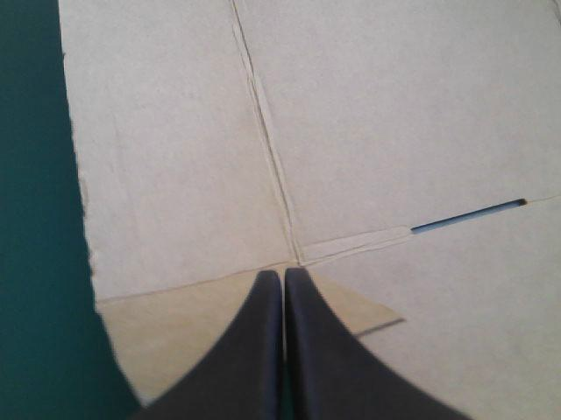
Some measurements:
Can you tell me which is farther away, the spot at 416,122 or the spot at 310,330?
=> The spot at 416,122.
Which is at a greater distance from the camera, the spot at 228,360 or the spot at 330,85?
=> The spot at 330,85.
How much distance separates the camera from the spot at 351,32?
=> 26.3 centimeters.
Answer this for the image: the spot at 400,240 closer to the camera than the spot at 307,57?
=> Yes.
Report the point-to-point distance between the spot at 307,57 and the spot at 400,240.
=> 12.1 centimeters.
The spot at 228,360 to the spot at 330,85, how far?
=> 20.4 centimeters.
